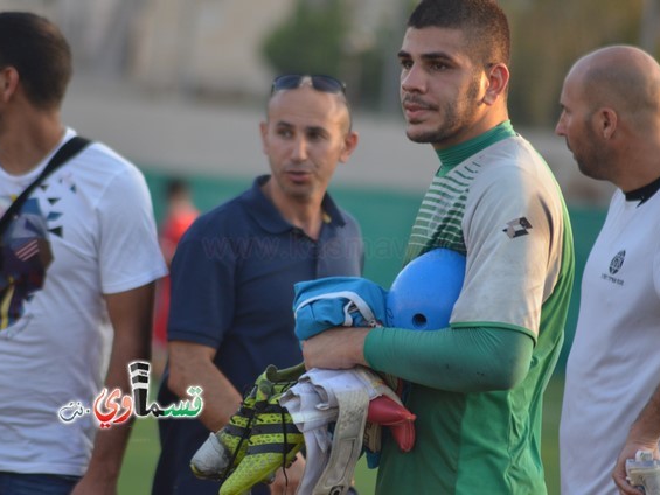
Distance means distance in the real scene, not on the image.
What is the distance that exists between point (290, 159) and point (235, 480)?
10.7 feet

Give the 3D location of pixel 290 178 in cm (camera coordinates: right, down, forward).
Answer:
(-17, -30, 1020)

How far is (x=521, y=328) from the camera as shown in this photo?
6606mm

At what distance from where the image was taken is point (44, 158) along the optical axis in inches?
376

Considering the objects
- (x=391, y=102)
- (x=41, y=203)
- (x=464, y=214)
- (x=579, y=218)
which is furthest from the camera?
(x=391, y=102)

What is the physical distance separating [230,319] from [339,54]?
4903 centimetres

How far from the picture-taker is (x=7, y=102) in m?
9.47

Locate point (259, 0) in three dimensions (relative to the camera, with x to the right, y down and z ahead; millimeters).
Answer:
(-2074, -7310, 70953)

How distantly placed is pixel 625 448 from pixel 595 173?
156 cm

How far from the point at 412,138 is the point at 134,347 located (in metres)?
2.35

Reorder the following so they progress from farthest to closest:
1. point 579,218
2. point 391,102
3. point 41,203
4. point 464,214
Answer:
1. point 391,102
2. point 579,218
3. point 41,203
4. point 464,214

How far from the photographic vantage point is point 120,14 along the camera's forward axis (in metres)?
65.7

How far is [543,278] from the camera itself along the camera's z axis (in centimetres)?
681

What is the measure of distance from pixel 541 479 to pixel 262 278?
2505mm

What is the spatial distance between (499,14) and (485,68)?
0.71 feet

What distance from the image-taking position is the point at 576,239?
34.9m

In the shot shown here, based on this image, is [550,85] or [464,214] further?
[550,85]

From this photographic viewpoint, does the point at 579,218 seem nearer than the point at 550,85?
Yes

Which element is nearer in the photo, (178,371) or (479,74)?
(479,74)

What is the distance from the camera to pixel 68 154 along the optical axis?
951cm

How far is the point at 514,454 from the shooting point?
7118mm

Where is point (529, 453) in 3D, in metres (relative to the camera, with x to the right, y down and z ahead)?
(0.61, 0.63, 7.29)

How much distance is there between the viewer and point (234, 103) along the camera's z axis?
2370 inches
